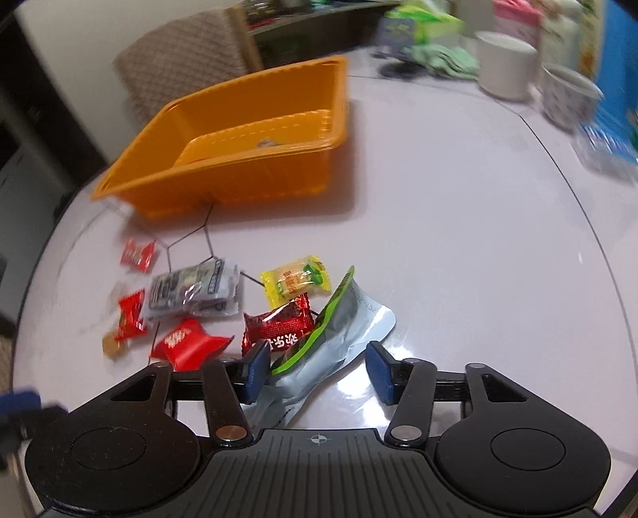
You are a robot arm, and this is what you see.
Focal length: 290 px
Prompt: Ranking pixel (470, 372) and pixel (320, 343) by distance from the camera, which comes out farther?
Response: pixel (320, 343)

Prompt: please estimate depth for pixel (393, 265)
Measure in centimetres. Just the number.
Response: 20.8

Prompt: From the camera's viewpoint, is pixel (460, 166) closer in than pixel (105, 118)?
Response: yes

